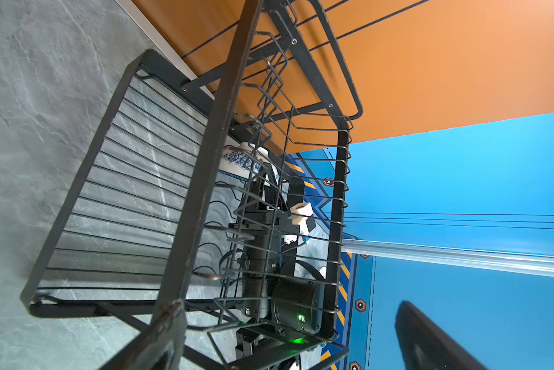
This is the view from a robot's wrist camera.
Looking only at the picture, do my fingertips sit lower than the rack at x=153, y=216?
Yes.

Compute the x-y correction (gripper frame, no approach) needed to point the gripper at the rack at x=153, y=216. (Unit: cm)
Go 20.5 cm left and 8.9 cm down.

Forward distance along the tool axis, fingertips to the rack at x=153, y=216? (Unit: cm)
Roughly 21.5 cm.

